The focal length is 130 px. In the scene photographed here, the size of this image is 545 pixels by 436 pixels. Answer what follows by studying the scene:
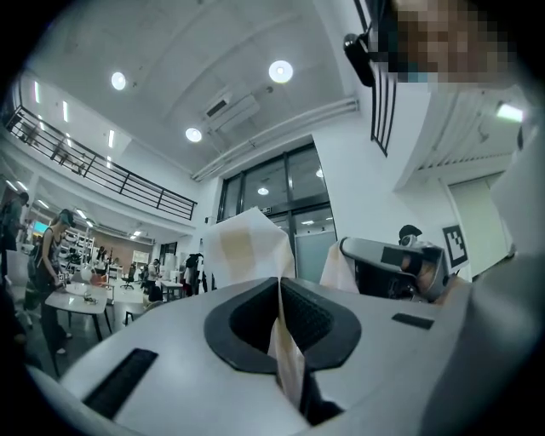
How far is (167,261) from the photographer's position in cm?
403.5

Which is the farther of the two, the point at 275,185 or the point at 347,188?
the point at 275,185

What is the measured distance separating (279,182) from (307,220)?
1.488m

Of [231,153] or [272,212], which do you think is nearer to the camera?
[272,212]

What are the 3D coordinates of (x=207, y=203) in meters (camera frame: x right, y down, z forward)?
(-2.661, -0.456, 4.535)

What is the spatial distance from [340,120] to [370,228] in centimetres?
319.1

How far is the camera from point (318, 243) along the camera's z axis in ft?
8.884

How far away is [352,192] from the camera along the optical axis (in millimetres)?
2360

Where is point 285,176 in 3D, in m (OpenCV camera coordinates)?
(0.242, -1.141, 3.641)

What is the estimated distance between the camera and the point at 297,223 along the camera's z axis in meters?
3.074

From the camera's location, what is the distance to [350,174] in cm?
248.4

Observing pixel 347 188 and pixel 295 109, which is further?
pixel 295 109

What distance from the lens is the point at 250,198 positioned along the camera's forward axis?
4099 millimetres

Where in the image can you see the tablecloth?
(287, 361)

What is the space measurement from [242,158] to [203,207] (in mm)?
2358

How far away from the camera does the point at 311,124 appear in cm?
334.0

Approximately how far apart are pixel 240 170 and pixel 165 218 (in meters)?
3.140

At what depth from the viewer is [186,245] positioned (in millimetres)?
4445
